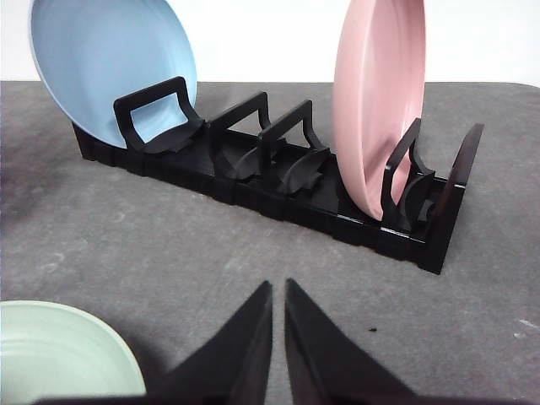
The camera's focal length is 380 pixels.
depth order the spot at pixel [450, 327] vs the spot at pixel [92, 68] - farther: spot at pixel [92, 68]
lens-to-pink plate at pixel [380, 102] distance (cm): 35.0
range to the blue plate at pixel [110, 67] (cm): 42.5
